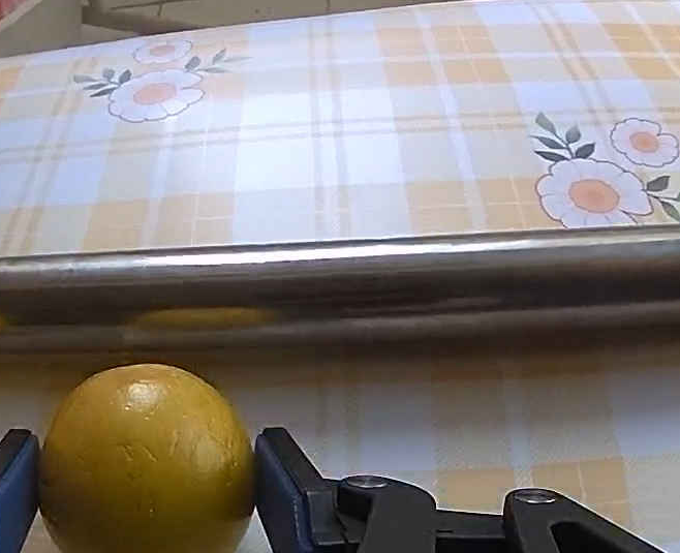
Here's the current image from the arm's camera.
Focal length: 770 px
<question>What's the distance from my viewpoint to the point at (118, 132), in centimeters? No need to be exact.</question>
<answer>28 centimeters.</answer>
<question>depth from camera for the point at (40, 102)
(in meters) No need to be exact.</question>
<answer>0.30 meters.</answer>
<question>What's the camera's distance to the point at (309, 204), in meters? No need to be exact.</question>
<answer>0.25 meters.</answer>
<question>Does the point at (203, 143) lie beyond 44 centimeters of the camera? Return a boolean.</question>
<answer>False</answer>
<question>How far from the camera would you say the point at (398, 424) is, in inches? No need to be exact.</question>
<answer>8 inches.</answer>
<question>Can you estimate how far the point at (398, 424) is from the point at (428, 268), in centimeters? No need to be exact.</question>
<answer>4 centimeters.</answer>
